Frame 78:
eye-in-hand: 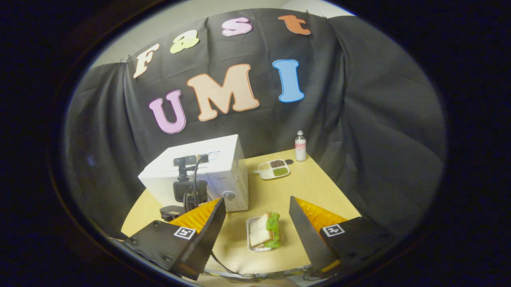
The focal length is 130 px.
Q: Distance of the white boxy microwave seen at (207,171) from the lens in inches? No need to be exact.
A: 14
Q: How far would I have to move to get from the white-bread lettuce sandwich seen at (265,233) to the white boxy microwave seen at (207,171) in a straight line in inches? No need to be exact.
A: 10
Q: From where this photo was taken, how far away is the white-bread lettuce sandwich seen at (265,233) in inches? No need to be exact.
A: 10
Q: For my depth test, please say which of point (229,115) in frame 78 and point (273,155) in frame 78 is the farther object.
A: point (273,155) in frame 78
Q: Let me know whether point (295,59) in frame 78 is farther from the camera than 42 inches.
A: no
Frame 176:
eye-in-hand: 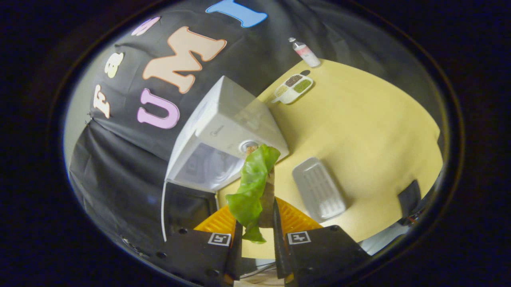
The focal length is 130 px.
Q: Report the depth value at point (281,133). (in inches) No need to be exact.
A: 16
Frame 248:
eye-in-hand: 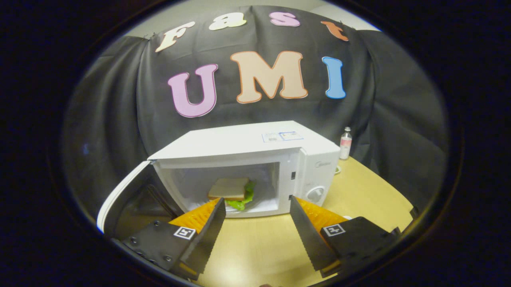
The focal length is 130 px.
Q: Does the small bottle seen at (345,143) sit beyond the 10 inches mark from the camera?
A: yes
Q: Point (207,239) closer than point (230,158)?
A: yes
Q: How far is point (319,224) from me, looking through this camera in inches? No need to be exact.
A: 3
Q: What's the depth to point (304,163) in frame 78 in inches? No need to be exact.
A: 27
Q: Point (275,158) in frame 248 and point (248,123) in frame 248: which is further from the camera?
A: point (248,123) in frame 248
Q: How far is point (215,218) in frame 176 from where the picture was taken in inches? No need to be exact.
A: 4
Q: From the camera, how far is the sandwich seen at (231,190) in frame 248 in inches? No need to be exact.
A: 14
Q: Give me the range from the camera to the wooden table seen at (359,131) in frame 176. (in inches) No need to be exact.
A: 9
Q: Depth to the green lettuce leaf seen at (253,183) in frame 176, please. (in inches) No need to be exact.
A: 4
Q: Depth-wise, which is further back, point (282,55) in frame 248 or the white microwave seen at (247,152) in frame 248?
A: point (282,55) in frame 248
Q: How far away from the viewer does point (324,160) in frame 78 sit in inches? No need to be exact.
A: 37
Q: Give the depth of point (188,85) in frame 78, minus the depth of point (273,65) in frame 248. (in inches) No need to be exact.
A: 3
